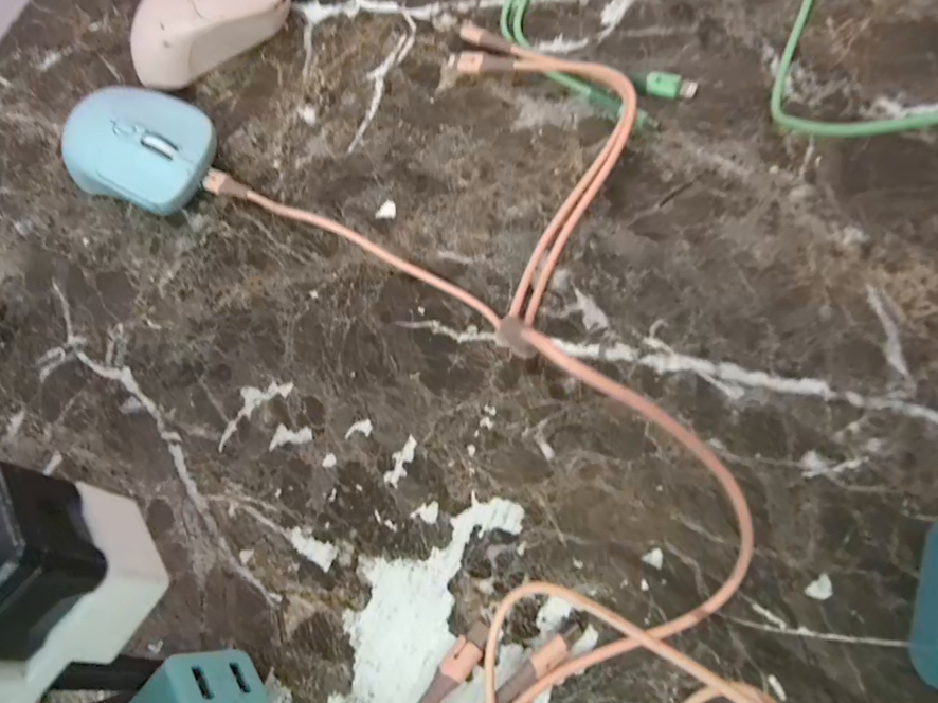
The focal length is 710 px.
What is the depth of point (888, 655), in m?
0.221
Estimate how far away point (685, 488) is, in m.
0.257
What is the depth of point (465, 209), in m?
0.330
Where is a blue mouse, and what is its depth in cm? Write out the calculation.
Position in the image: (134, 139)
Opposite edges: (121, 198), (154, 91)
Apparent span = sqrt((154 - 121)^2 + (198 - 91)^2) = 112 px
Real span ≈ 5.8 cm
Distance from the camera = focal length * real span / apparent span = 710 * 5.8 / 112 = 36.8 cm
